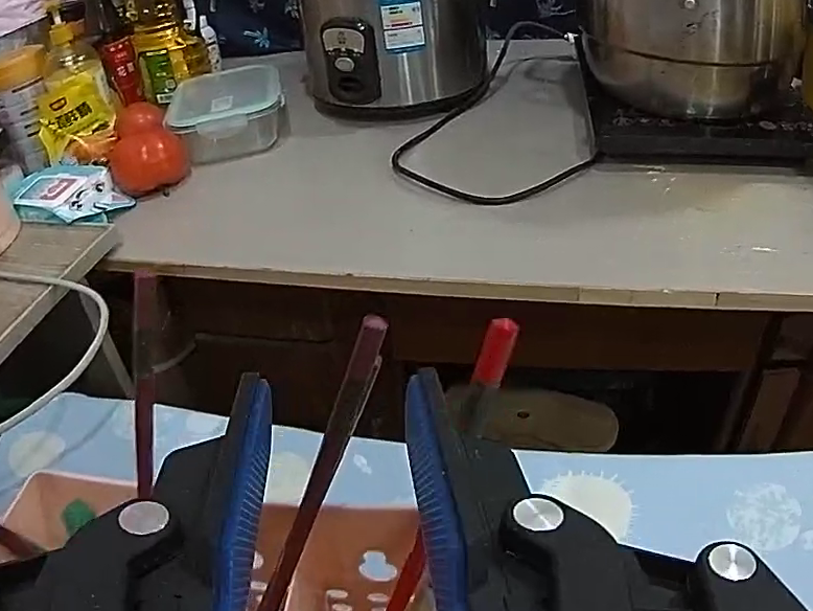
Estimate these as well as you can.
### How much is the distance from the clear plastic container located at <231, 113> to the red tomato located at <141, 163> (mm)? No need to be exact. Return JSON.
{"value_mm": 121}

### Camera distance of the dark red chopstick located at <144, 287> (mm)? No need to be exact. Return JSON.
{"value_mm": 220}

